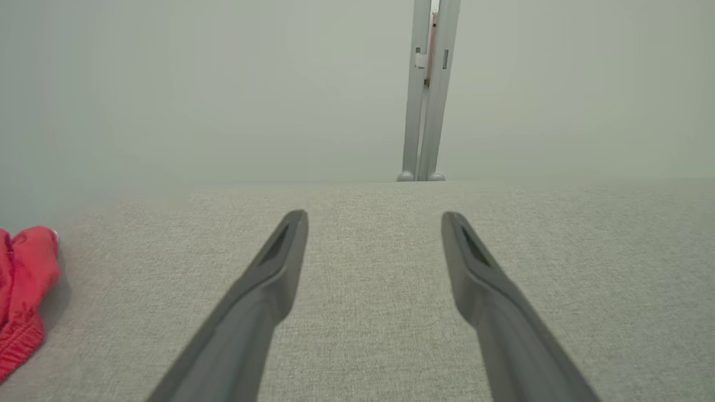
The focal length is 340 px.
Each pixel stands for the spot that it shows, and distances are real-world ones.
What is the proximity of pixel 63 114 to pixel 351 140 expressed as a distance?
571 mm

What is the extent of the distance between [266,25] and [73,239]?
46.0cm

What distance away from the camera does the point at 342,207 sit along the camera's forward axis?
1.223ft

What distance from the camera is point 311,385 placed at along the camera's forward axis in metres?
0.20

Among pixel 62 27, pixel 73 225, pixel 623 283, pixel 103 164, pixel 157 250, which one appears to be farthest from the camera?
pixel 103 164

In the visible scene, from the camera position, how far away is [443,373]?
202mm

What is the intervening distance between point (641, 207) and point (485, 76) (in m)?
0.39

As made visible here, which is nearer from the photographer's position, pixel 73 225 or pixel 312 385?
pixel 312 385

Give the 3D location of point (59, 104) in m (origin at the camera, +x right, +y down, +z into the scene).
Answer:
(-0.579, -0.188, 0.637)

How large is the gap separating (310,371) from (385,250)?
0.13 m

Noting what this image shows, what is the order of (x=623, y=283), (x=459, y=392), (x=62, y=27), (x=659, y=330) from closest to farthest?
(x=459, y=392), (x=659, y=330), (x=623, y=283), (x=62, y=27)

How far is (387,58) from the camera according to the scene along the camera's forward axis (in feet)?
2.10

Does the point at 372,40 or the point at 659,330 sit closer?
the point at 659,330

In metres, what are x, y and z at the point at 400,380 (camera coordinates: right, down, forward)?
(0.026, 0.109, 0.199)

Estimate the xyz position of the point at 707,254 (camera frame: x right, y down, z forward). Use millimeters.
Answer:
(338, 52, 301)

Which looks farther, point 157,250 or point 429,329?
point 157,250

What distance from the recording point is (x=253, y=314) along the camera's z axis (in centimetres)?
7.0

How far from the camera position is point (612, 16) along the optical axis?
61.0cm

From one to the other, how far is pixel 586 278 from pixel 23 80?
93.5cm

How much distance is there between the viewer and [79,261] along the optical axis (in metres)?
0.30

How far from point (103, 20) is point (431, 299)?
2.343 ft

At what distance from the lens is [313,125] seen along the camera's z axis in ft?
2.28

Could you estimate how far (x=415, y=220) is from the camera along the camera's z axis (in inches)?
13.65
